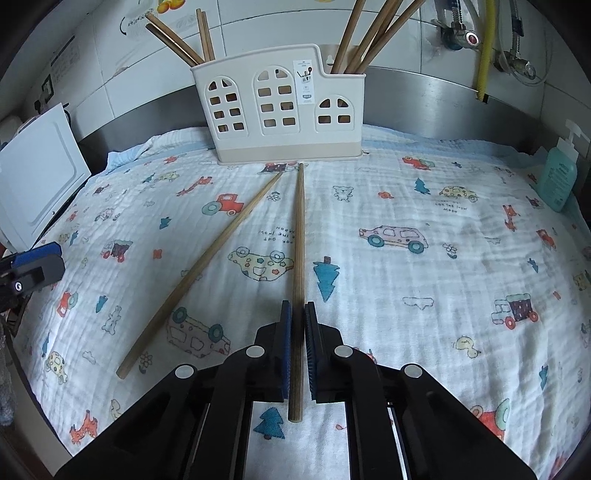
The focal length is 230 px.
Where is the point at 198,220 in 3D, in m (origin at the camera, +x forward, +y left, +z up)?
(0.206, 0.093, 0.030)

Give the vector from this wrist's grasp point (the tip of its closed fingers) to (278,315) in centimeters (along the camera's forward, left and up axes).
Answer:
(0.5, 1.1, -0.2)

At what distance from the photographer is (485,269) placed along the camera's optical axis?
13.5 cm

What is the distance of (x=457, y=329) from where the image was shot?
4.39 inches

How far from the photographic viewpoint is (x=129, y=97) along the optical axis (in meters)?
0.316

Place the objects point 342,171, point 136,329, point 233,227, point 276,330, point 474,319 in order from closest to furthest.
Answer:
point 276,330, point 474,319, point 136,329, point 233,227, point 342,171

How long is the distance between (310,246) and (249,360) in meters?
0.107

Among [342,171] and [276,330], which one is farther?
[342,171]

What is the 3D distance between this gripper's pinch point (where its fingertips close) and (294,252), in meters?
0.050

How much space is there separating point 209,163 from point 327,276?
0.247 meters

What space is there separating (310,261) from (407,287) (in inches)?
2.75

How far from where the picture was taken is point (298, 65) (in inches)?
6.72

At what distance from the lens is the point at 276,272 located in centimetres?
15.5

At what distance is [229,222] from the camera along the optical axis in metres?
0.198

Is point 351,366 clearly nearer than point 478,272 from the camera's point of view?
Yes

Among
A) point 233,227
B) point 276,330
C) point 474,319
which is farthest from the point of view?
point 233,227

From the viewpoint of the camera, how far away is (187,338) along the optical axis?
0.128 metres

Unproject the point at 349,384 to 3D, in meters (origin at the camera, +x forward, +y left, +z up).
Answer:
(0.065, -0.018, -0.045)

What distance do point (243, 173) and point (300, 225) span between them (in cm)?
12.2

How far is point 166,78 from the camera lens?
29.7 centimetres

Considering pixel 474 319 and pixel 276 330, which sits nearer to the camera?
pixel 276 330

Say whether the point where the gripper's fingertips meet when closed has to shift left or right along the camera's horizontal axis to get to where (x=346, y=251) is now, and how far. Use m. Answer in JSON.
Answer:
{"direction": "right", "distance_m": 0.036}

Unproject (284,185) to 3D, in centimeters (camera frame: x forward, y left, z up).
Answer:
(22.3, 1.0, 6.6)

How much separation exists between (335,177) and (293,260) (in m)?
0.119

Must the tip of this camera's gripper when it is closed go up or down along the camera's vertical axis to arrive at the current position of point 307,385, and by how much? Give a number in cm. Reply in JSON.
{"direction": "down", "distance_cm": 3.4}

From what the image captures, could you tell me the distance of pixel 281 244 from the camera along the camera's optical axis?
17.2 centimetres

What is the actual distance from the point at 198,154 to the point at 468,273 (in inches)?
15.05
